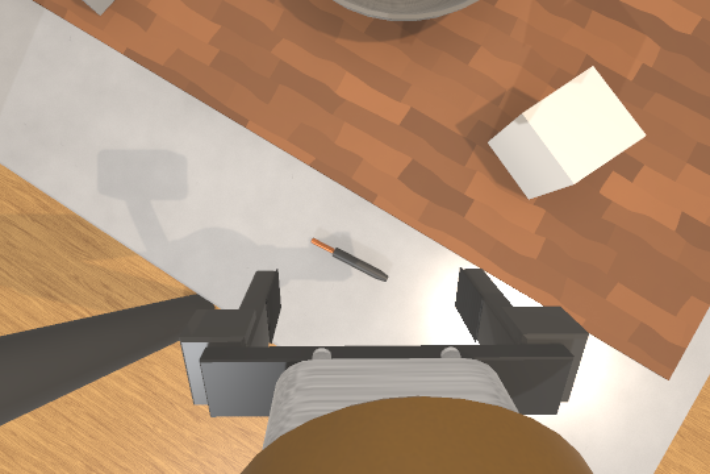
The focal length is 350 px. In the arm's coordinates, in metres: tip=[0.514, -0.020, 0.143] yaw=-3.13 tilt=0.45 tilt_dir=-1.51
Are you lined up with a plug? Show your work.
Plug: at (353, 261)
Going straight down, the gripper lands at: (359, 276)
Offset right in the picture ≈ -0.005 m
Offset up in the picture ≈ 0.011 m
Picture right, in the arm's axes = (cos(yaw), sin(yaw)) = (cos(-3.13), sin(-3.13)) = (-1.000, -0.012)
Picture up, in the arm's axes = (-sin(yaw), cos(yaw)) = (0.012, -1.000)
Move = offset right × picture right + offset up × picture up = -0.005 × (-1.000, -0.012) + 0.011 × (0.012, -1.000) = (0.005, -0.011) m
Goal = tip + move = (0.514, -0.020) + (0.005, -0.011) = (0.519, -0.031) m
Distance to move = √(0.005² + (-0.011)²) = 0.012 m
Lined up (within 0.02 m)? 0.012 < 0.02, so yes
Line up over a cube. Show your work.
Cube: at (566, 136)
Going straight down, the gripper lands at: (359, 276)
Offset right in the picture ≈ 0.116 m
Offset up in the picture ≈ 0.081 m
Picture right, in the arm's axes = (cos(yaw), sin(yaw)) = (cos(-3.13), sin(-3.13)) = (-1.000, -0.012)
Picture up, in the arm's axes = (-sin(yaw), cos(yaw)) = (0.012, -1.000)
Move = offset right × picture right + offset up × picture up = 0.116 × (-1.000, -0.012) + 0.081 × (0.012, -1.000) = (-0.115, -0.082) m
Goal = tip + move = (0.514, -0.020) + (-0.115, -0.082) = (0.399, -0.102) m
Distance to move = √((-0.115)² + (-0.082)²) = 0.141 m
Lined up before moving (within 0.02 m)? 0.141 ≥ 0.02, so no
